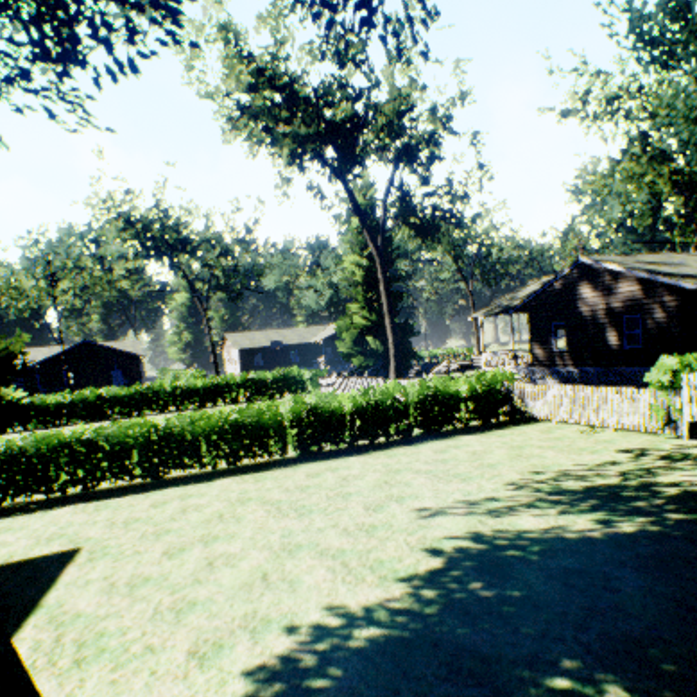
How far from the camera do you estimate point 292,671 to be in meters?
5.80

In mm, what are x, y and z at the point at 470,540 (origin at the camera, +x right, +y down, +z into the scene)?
(2029, 3198, 9158)

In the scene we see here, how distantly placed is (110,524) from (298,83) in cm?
2586

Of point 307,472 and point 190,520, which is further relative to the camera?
point 307,472

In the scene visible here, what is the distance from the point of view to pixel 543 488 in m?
11.8

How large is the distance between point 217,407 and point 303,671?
35.9m

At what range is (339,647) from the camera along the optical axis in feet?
20.3

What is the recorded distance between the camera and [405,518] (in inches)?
421

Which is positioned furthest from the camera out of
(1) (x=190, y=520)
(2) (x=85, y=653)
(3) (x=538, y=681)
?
(1) (x=190, y=520)

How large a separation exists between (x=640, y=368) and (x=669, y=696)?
25.0 metres

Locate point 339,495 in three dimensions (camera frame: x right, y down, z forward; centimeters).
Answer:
(-20, 342, 1295)

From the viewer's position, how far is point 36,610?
8.17 m

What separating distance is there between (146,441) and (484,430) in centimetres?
1106

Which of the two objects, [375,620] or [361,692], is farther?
[375,620]

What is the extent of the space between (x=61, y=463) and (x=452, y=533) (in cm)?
1134

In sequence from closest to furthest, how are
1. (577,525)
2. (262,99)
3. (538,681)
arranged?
(538,681) < (577,525) < (262,99)

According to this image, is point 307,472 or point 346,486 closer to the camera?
point 346,486

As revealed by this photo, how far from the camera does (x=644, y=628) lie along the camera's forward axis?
5891 mm

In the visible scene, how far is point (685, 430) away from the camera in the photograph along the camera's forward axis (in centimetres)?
1479

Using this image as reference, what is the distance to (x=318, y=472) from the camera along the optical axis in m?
15.7

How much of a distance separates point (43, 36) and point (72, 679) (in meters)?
9.82

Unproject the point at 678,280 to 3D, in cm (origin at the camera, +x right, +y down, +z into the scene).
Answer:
(1410, -282, 2454)

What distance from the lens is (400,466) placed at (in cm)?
1533
